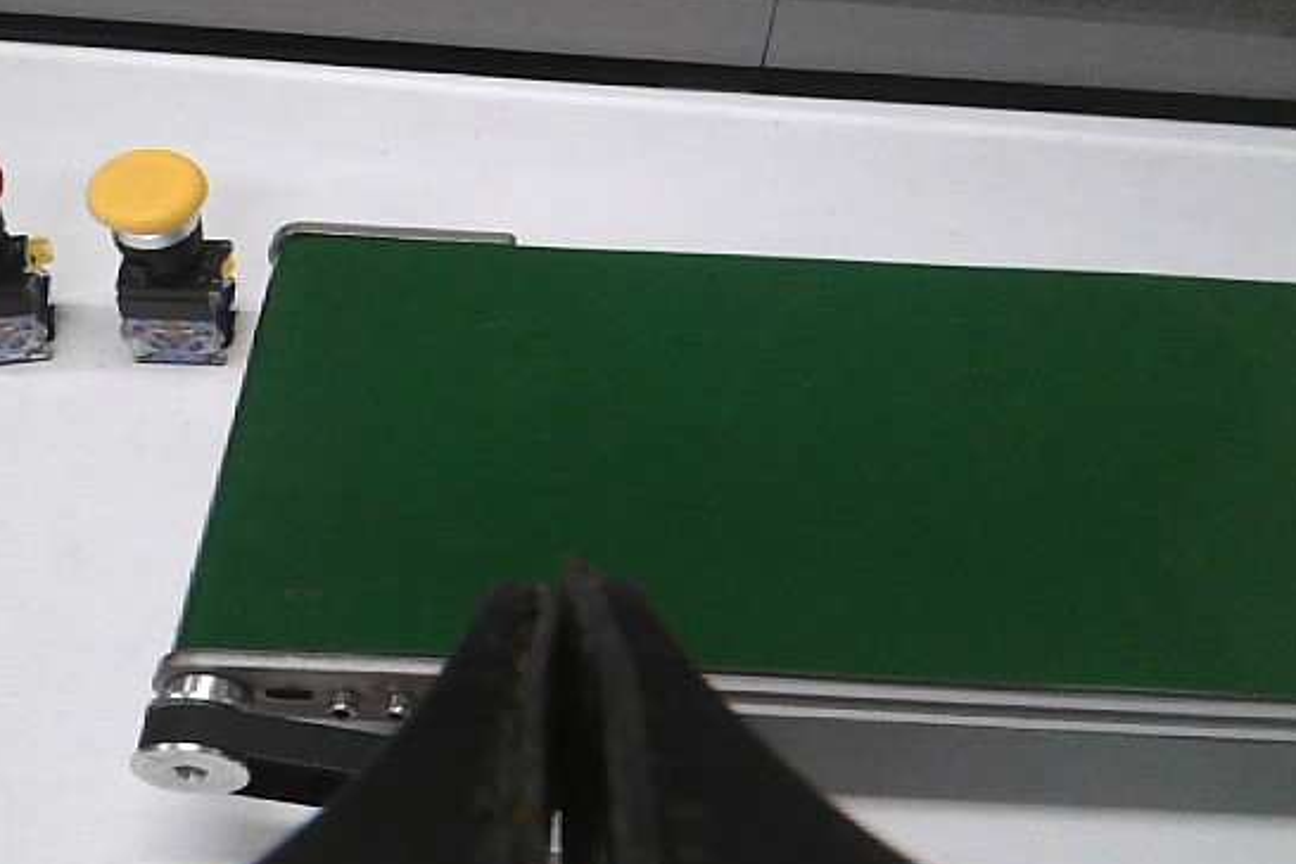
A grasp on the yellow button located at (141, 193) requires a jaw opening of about 3.7 cm.
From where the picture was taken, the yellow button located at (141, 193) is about 38.2 cm away.
